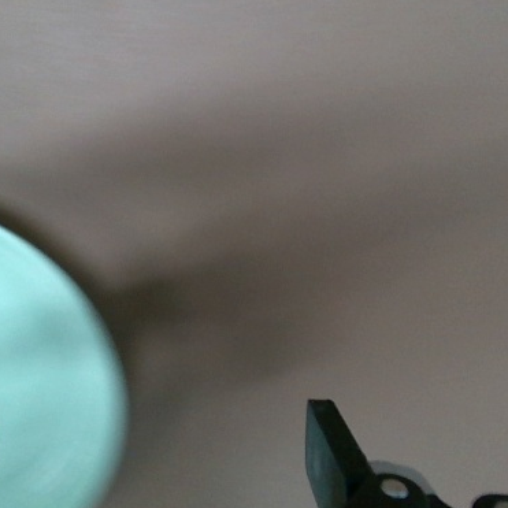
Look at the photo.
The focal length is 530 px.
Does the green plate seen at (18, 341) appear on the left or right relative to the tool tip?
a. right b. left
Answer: b.
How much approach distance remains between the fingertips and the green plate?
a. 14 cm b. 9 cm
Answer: b.
